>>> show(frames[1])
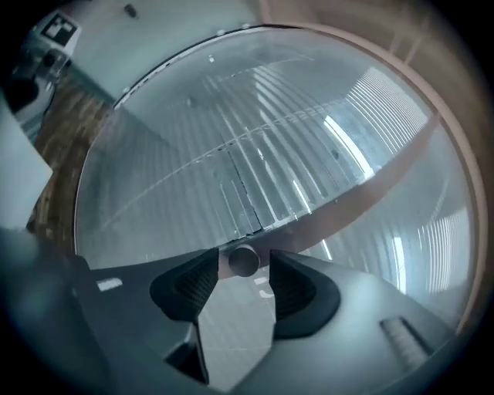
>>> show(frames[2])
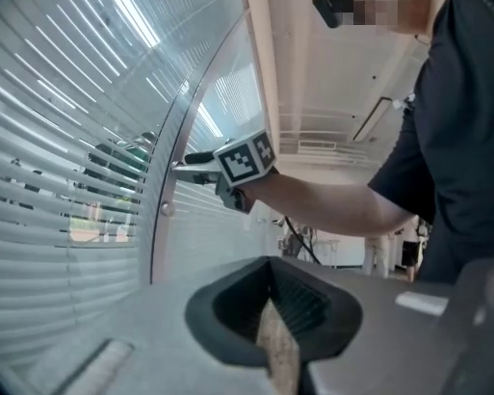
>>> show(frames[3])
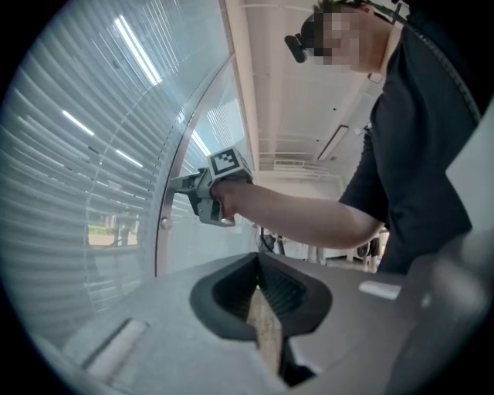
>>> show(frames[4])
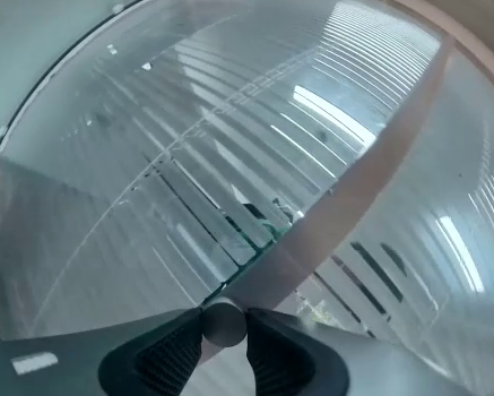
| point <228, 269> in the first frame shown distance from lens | 117 mm. |
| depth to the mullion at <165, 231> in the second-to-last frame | 249 mm. |
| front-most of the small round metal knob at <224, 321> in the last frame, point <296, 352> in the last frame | Point <296, 352> in the last frame. |
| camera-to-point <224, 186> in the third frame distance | 228 mm. |
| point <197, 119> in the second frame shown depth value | 397 mm. |
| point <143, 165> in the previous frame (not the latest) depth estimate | 203 mm. |
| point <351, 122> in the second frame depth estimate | 2498 mm. |
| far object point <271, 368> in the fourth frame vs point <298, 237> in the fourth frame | Point <298, 237> in the fourth frame. |
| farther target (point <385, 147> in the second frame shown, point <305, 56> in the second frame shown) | Point <385, 147> in the second frame shown. |
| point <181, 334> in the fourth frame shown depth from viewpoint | 69 mm. |
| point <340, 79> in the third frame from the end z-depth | 1680 mm. |
